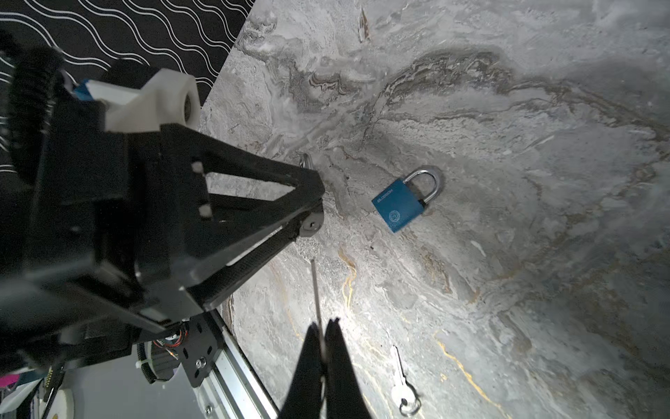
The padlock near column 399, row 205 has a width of 3.7 cm.
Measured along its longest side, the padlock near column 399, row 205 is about 6.4 cm.
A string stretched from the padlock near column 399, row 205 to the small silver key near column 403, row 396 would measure 15.0 cm.
